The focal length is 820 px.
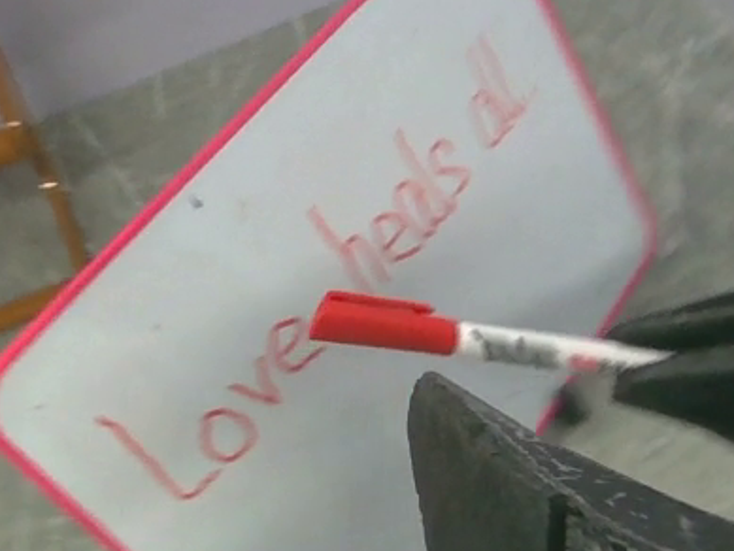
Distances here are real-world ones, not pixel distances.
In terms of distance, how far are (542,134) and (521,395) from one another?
0.167 m

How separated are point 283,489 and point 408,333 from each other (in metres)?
0.220

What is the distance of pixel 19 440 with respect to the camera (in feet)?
1.073

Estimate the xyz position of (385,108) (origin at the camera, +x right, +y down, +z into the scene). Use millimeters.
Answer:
(8, -91, 458)

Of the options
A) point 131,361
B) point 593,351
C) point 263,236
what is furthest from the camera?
point 263,236

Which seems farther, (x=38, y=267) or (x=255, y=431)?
(x=38, y=267)

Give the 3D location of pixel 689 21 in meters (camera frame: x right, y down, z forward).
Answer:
(0.288, -0.232, 0.811)

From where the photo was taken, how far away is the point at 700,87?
30.16 inches

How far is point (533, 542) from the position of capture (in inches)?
3.77

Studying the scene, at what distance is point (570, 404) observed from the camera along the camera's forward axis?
595 millimetres

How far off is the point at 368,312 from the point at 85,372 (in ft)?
0.568

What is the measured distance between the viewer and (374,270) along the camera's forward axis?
45.8 cm

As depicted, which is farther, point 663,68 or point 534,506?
point 663,68

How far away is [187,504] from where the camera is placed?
385 mm

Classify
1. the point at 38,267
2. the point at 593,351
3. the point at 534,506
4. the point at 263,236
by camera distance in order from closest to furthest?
the point at 534,506 < the point at 593,351 < the point at 263,236 < the point at 38,267

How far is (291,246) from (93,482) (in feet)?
0.501

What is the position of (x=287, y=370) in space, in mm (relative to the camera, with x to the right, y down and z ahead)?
(-42, 49, 421)

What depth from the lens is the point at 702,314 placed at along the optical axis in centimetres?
25.4

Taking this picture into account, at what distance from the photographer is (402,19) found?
18.26 inches

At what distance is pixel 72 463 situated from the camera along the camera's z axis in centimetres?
34.5

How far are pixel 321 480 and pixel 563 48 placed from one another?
0.320 m

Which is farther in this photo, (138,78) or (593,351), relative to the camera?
(138,78)

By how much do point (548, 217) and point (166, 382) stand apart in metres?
0.289
